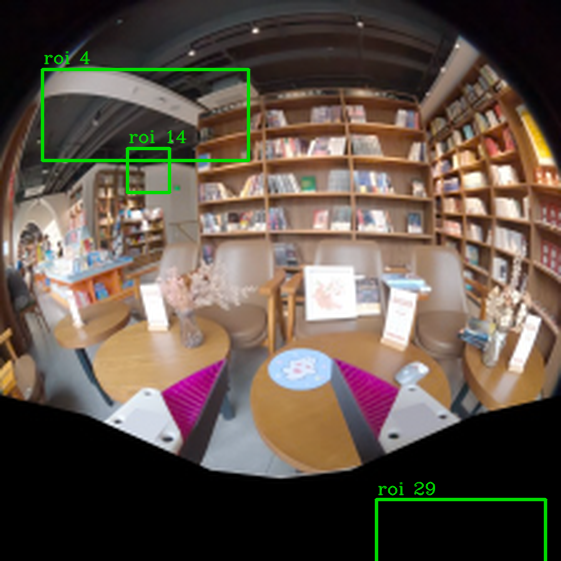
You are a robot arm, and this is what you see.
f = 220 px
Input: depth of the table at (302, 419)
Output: 0.44 metres
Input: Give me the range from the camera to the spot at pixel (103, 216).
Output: 3.88 metres
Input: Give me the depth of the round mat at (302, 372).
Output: 0.61 metres
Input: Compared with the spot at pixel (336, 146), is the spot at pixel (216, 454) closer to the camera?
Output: yes
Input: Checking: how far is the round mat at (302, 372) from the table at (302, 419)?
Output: 0.18 metres
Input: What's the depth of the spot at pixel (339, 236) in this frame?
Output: 2.30 metres
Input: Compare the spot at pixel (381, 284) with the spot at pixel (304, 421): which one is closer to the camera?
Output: the spot at pixel (304, 421)
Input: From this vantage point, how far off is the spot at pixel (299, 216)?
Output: 2.39 metres
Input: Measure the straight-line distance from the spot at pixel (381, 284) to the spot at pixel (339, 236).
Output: 1.21 metres
